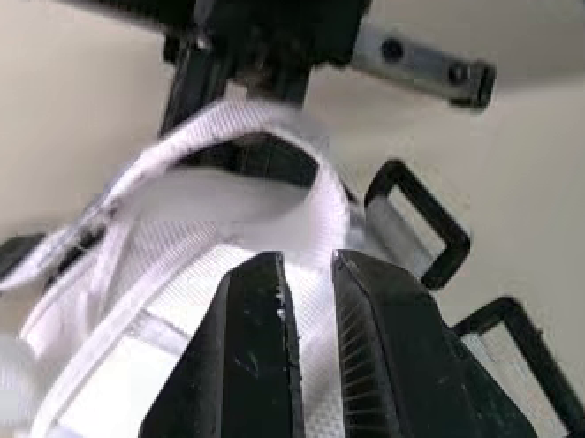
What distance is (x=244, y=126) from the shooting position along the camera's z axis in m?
0.150

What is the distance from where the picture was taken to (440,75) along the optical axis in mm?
180

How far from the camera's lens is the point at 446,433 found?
2.53 inches

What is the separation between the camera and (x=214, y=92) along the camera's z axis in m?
0.174

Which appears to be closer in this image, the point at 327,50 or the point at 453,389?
the point at 453,389

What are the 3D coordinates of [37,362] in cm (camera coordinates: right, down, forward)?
(-5.8, 3.3, 15.5)

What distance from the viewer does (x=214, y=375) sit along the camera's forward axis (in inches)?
2.70

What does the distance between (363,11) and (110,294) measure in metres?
0.085

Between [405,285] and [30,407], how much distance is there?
0.324 feet

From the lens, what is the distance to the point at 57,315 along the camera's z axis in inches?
6.25

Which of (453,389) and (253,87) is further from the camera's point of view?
(253,87)

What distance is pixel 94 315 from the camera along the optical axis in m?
0.151

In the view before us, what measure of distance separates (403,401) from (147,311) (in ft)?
0.265

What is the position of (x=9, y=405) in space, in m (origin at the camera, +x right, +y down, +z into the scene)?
(-0.060, 0.039, 0.143)

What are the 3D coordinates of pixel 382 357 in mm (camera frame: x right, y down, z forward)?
(9, 14, 72)

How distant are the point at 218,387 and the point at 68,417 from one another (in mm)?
79

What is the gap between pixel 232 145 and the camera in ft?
0.538

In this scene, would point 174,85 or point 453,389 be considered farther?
point 174,85

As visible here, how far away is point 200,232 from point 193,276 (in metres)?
0.013

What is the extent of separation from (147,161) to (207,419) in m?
0.104

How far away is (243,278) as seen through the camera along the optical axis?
84 mm
